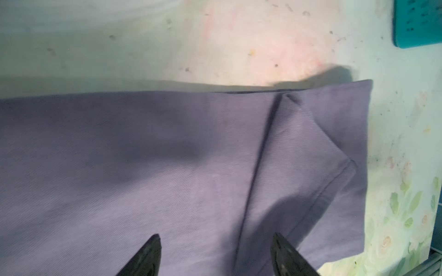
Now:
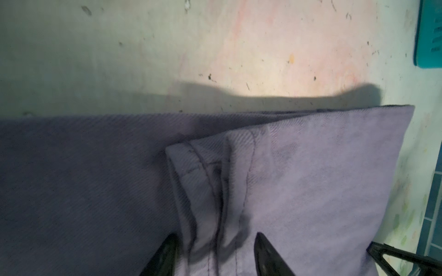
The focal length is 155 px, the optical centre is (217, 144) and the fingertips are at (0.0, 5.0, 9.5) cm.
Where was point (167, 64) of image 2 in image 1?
[157, 63]
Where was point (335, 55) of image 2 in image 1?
[296, 45]
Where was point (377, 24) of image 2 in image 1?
[340, 16]
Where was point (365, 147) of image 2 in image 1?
[326, 119]
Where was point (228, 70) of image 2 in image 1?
[201, 64]
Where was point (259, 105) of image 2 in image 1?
[226, 87]
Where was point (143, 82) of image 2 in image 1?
[143, 75]
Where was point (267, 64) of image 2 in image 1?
[231, 58]
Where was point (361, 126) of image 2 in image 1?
[315, 101]
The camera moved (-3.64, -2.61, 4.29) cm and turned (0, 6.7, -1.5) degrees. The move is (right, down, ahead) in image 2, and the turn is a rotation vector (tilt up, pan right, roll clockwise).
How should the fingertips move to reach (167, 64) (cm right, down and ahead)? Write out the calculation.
Same point in image 1: (157, 63)
Lens distortion: small
Corrected for the turn = (157, 63) rotated by (0, -6.7, 1.5) degrees = (137, 57)
Shift in x = 137 - 167 = -30 px
Pixels from centre = 137 - 217 = -80 px
Depth = (focal length · move right - pixels from centre · move ahead) / shift = (155 · (-3.64) - (-80) · 4.29) / (-30) = (-564.2 - (-343.2)) / (-30) = -221 / (-30) = 7.4 cm
Right of the camera ≈ -2.4 cm
Down from the camera ≈ -3.6 cm
From the fingertips = (right, down, depth) - fingertips = (-2.4, -3.6, 7.4) - (0.0, 5.0, 9.5) = (-2.4, -8.6, -2.1) cm
If I closed now, would that point be between the fingertips? no
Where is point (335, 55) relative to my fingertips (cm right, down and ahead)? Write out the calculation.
Same point in image 1: (296, 45)
Lens distortion: small
Corrected for the turn = (296, 45) rotated by (0, -6.7, 1.5) degrees = (277, 52)
Shift in x = 277 - 335 = -58 px
Pixels from centre = 277 - 217 = 60 px
Depth = (focal length · move right - pixels from centre · move ahead) / shift = (155 · (-3.64) - 60 · 4.29) / (-58) = (-564.2 - 257.4) / (-58) = -821.6 / (-58) = 14.2 cm
Right of the camera ≈ 10.9 cm
Down from the camera ≈ -7.7 cm
From the fingertips = (right, down, depth) - fingertips = (10.9, -7.7, 14.2) - (0.0, 5.0, 9.5) = (10.9, -12.7, 4.7) cm
If I closed now, would that point be between the fingertips? no
